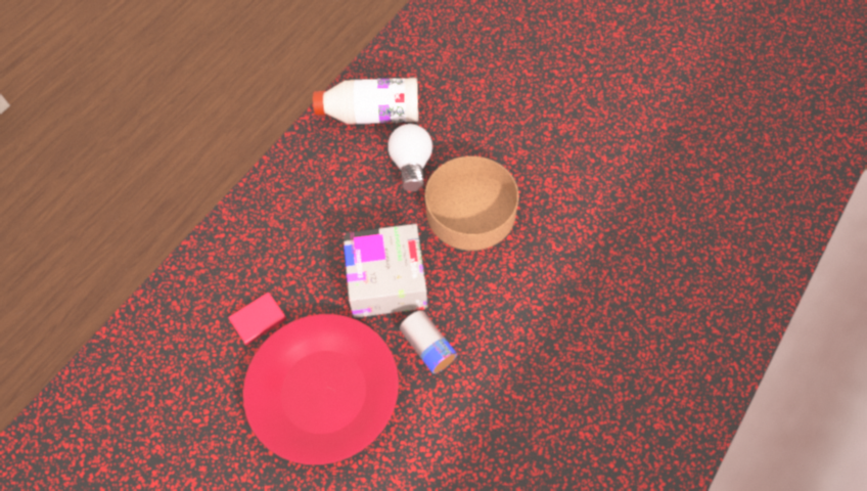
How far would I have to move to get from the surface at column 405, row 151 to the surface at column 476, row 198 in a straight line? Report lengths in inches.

4.1

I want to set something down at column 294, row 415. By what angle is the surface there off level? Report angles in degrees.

1

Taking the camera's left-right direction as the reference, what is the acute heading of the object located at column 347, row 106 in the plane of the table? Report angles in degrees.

2

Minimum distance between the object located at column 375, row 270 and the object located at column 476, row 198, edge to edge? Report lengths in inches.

0.9

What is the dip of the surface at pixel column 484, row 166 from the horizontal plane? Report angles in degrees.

90

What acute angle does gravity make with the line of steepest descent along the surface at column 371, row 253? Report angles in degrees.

90

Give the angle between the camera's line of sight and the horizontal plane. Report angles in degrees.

62

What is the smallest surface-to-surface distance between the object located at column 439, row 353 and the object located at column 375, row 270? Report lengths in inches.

0.5

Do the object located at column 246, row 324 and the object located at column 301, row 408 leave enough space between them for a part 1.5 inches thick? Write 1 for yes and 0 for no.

0

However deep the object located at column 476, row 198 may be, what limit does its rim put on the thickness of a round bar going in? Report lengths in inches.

4.2

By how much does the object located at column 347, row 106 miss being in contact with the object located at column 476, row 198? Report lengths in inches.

3.3

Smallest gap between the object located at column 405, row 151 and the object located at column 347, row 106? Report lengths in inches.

0.7

